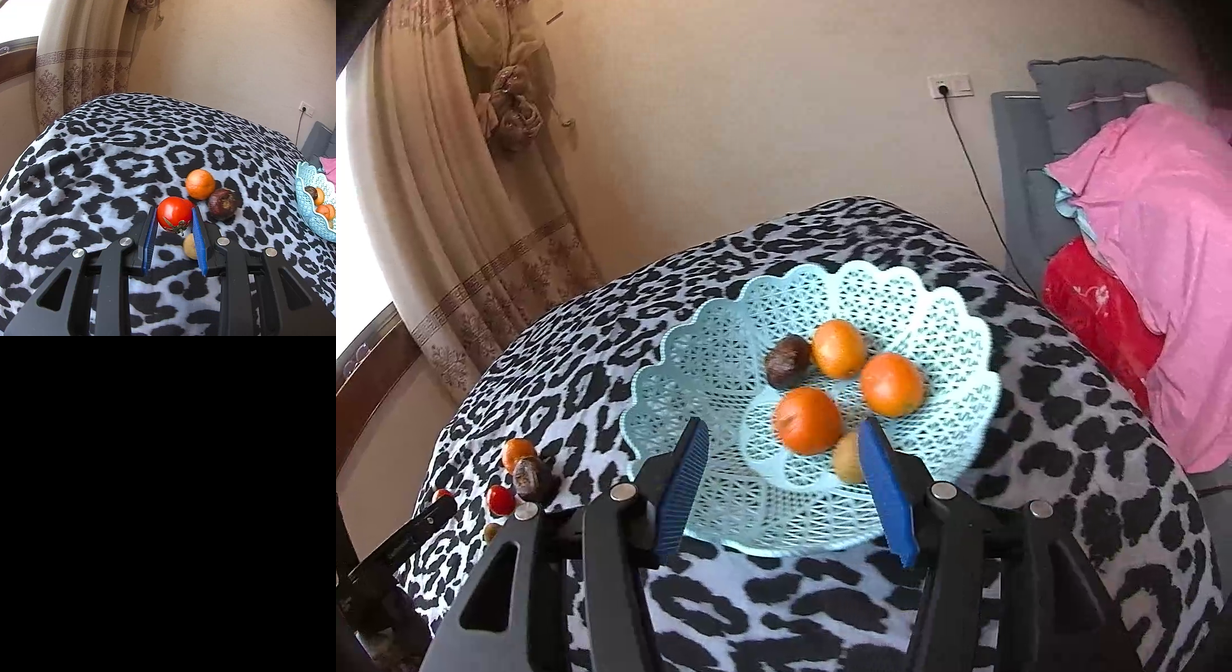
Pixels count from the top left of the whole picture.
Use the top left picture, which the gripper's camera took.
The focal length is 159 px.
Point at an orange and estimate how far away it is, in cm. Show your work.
Location: (200, 184)
Edges: (188, 195), (210, 173)
Size in pixels = √((210 - 188)² + (195 - 173)²) = 31 px
True size ≈ 4.0 cm
Depth = focal length × true size / size in pixels = 159 × 4.0 / 31 = 20.5 cm
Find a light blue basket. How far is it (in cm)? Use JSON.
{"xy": [305, 204], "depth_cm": 19.3}
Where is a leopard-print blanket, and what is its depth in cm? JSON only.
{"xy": [73, 168], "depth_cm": 19.2}
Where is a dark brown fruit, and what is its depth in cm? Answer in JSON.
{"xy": [222, 204], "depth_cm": 18.6}
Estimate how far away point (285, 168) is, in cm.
33.2
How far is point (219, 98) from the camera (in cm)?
111.3
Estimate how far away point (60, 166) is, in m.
0.18
